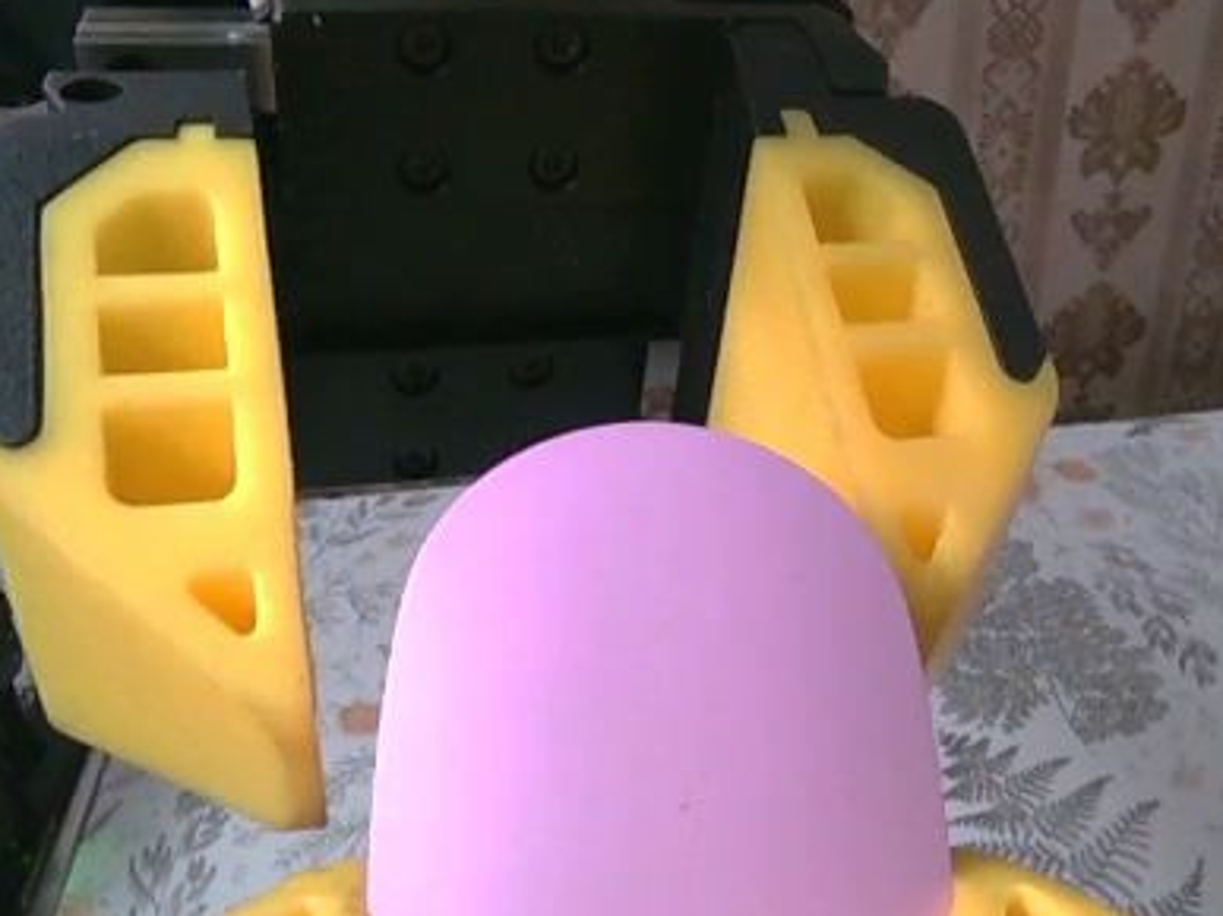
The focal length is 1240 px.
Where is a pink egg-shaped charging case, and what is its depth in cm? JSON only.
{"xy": [662, 870], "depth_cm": 7.8}
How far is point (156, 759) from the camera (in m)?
0.108
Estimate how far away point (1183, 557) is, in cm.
61.7
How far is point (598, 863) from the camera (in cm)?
7.8
